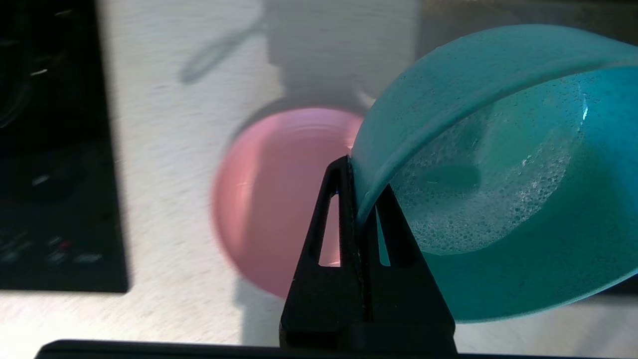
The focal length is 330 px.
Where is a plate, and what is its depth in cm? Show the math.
Position in the image: (278, 199)
Endpoints: (236, 268), (307, 108)
Apparent size = √((307 − 236)² + (268 − 108)²) = 175 px
Real size ≈ 16.7 cm
Depth = focal length × real size ÷ apparent size = 330 × 16.7 ÷ 175 = 31.5 cm
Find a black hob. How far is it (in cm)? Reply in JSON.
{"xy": [55, 150], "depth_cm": 30.6}
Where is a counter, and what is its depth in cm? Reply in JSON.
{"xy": [170, 150], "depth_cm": 31.2}
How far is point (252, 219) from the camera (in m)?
0.323
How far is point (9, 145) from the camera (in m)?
0.300
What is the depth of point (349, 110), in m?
0.309
